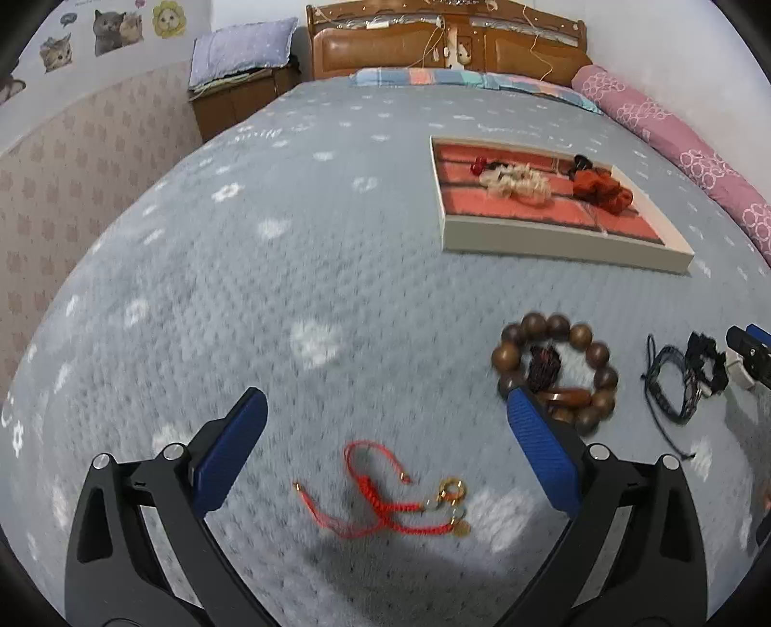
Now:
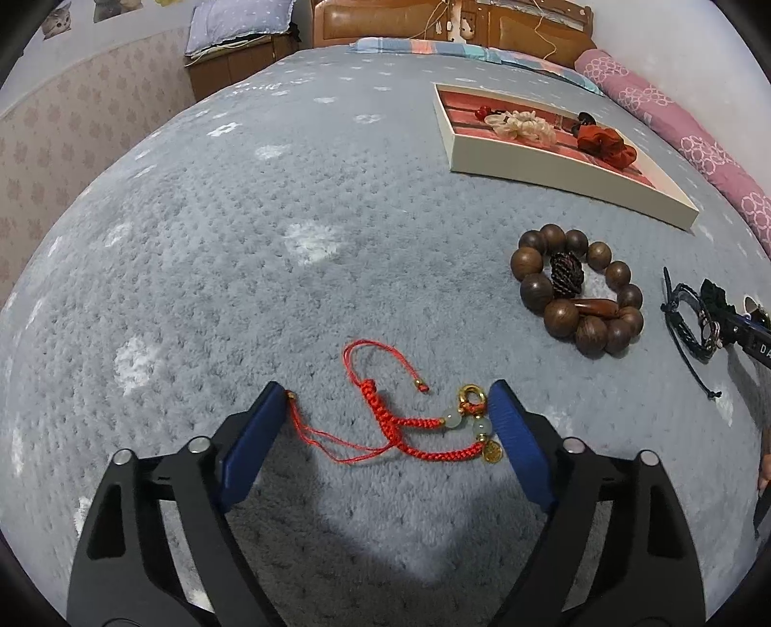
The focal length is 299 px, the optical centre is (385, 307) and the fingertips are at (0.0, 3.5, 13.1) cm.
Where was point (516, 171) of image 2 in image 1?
[507, 246]
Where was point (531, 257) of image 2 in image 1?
[509, 354]
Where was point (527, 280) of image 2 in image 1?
[504, 377]
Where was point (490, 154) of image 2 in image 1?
[480, 233]
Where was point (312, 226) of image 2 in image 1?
[314, 327]
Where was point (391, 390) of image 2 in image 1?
[382, 481]
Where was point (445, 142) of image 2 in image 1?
[438, 214]
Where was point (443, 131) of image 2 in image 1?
[437, 200]
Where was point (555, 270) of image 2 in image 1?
[532, 364]
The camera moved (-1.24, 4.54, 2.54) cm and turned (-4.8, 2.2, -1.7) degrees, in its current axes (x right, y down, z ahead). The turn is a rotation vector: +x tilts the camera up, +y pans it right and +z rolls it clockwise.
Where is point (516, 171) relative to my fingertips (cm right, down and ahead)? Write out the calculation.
In image 1: (507, 246)
Lens distortion: too large to triangulate
Depth ≈ 22.1 cm
Right of the camera ≈ 11.3 cm
Down from the camera ≈ -11.7 cm
From the fingertips = (right, down, depth) - fingertips = (11.3, -11.7, 22.1) - (0.0, 3.5, 13.1) = (11.3, -15.2, 9.0) cm
Between the fingers? no
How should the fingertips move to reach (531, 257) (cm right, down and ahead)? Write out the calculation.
In image 1: (509, 354)
Lens distortion: too large to triangulate
Depth ≈ 15.2 cm
Right of the camera ≈ 8.2 cm
Down from the camera ≈ -2.8 cm
From the fingertips = (right, down, depth) - fingertips = (8.2, -2.8, 15.2) - (0.0, 3.5, 13.1) = (8.2, -6.3, 2.1) cm
Between the fingers? no
